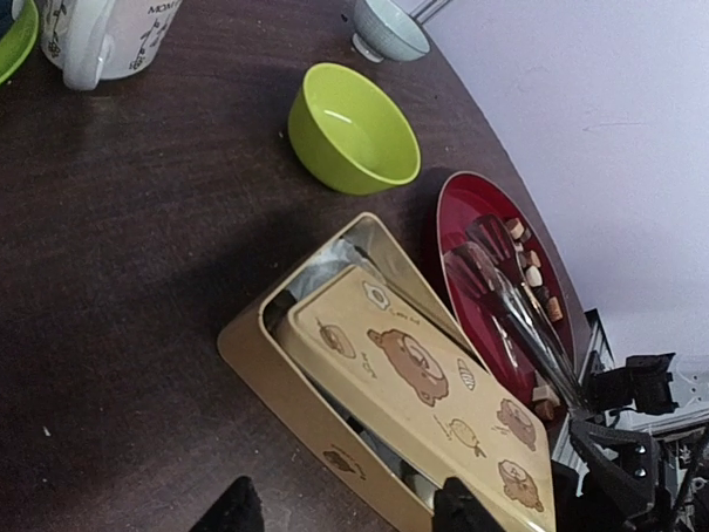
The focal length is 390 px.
> In the wrist camera image, what side-to-side and up-down translation aligns the tool tip with the red plate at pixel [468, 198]? Answer in a sentence.
For a straight-on approach to the red plate, shift the end effector 5.6 inches to the right and 0.2 inches up.
> Forward distance along the gripper's axis, fingertips to the bear-print lid? Answer in a sentence.
Only counting the approach direction, the bear-print lid is forward of the fingertip plane by 3.6 inches.
> Camera-to-red plate range? Answer in a sentence.
Measured from the camera, the red plate is 17.7 inches away.
> From the jaws, how far left or right is the bear-print lid? Answer in a sentence.
Centering the tool tip on the bear-print lid calls for a sideways translation of 1.2 inches to the right.
